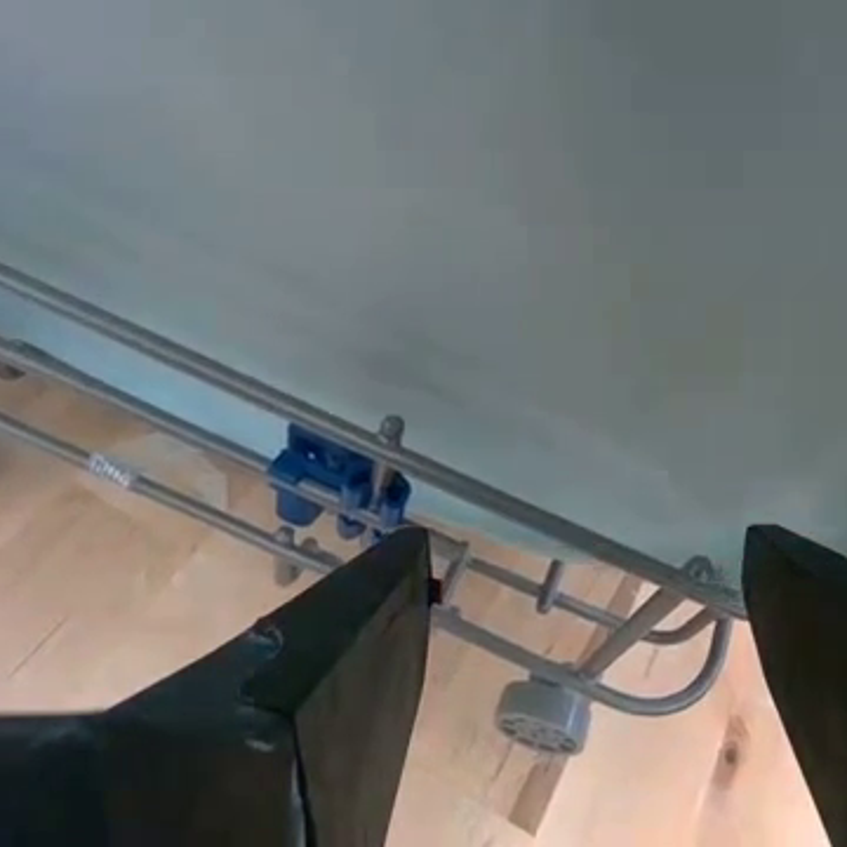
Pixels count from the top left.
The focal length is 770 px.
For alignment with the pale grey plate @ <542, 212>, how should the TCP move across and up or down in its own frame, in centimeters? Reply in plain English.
To center the pale grey plate @ <542, 212> on the tool axis, the gripper moves 0.8 centimeters to the left and 4.8 centimeters up.
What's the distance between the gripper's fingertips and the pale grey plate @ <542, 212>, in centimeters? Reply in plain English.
Distance from the claw tips to the pale grey plate @ <542, 212> is estimated at 4.9 centimeters.
